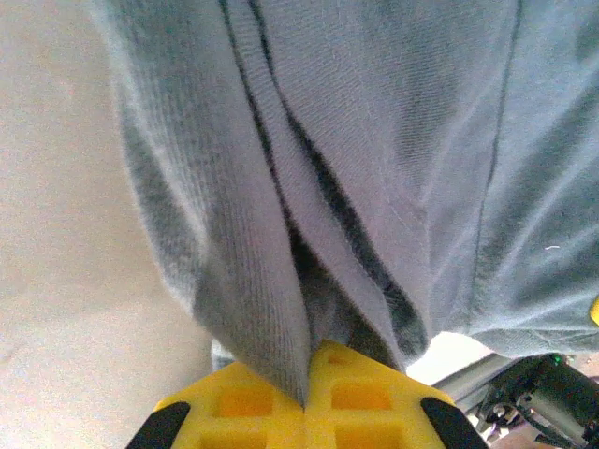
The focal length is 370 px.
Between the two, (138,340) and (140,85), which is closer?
(140,85)

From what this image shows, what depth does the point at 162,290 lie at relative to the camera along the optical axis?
103 millimetres

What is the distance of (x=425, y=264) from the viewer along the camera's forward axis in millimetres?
120

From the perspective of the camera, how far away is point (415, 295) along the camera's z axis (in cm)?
11.1

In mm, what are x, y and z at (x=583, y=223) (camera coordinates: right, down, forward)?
(126, 0, 162)

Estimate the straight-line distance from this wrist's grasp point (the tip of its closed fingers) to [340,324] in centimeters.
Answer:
1.3

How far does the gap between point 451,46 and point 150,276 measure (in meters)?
0.102

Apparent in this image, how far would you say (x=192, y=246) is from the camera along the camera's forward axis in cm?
7.1

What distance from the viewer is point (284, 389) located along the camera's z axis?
67 mm

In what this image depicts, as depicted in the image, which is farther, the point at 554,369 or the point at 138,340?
the point at 554,369

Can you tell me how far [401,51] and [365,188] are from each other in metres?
0.035

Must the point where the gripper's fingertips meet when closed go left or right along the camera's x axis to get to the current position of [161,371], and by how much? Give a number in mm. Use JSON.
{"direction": "left", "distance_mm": 45}

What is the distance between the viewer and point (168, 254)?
74 millimetres

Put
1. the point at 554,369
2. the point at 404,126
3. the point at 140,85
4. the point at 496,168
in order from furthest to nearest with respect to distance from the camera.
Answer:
the point at 554,369
the point at 496,168
the point at 404,126
the point at 140,85

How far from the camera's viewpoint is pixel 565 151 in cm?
14.3

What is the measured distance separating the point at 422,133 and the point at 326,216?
0.041m

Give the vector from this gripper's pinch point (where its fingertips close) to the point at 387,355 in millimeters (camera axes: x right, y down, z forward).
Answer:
(22, 0, 5)

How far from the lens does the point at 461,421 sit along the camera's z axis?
0.189 feet

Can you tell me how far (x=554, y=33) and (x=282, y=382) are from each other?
13.6 centimetres

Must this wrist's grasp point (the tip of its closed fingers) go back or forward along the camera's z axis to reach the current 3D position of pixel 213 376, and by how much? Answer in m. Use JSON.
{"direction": "back", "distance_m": 0.021}

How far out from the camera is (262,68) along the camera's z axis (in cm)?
7.0

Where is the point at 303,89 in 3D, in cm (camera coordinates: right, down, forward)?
(0.1, -2.8, 7.6)

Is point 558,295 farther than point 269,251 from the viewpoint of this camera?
Yes

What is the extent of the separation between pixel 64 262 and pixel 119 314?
0.85 inches

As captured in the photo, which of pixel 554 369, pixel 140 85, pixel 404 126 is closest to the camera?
pixel 140 85

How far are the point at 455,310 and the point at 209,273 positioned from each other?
0.144m

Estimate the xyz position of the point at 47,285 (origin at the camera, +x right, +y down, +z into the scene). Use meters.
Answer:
(-0.059, 0.014, 0.085)
